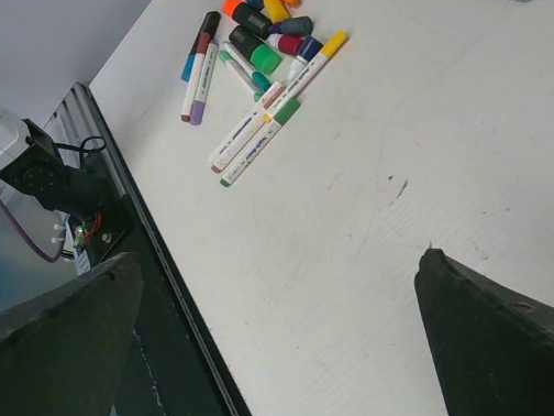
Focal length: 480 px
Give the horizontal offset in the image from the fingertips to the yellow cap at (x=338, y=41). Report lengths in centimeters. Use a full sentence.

Laterally, the yellow cap at (x=338, y=41) lies away from the gripper tips by 6 centimeters to the right.

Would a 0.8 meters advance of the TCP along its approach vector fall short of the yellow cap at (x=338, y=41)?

no

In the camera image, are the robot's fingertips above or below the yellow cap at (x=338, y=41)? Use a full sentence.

In the camera image, the robot's fingertips are below the yellow cap at (x=338, y=41).

